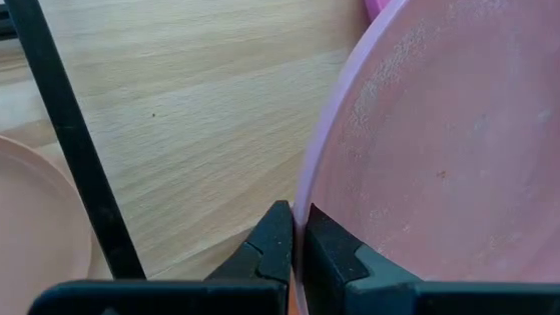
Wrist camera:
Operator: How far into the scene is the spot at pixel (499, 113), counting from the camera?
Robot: Around 5.8 inches.
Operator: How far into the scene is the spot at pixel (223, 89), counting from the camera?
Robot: Around 7.5 inches.
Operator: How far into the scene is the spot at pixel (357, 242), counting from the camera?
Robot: Around 3.0 inches.
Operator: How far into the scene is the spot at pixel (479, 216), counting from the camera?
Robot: Around 6.5 inches.
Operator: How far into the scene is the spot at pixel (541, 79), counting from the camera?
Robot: Around 5.9 inches.
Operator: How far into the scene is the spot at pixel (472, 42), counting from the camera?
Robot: Around 4.9 inches.
